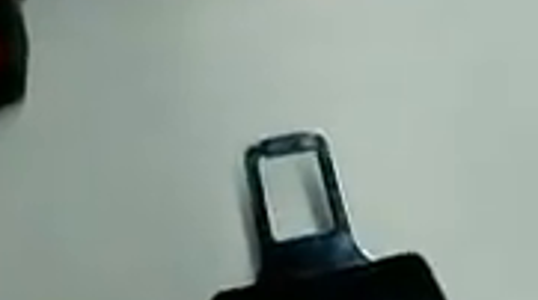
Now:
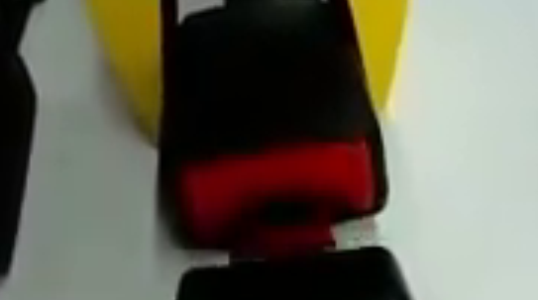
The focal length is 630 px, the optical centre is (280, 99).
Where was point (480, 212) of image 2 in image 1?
out of view
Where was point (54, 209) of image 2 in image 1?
out of view
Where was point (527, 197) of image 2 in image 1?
out of view
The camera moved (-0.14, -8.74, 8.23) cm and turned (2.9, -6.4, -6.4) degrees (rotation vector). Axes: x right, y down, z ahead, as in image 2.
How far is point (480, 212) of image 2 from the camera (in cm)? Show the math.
Match in image 1: out of view, so can't triangulate
Depth by eye ≈ 15.6 cm
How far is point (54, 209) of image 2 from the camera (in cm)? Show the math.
Match in image 1: out of view, so can't triangulate
Depth by eye ≈ 17.3 cm
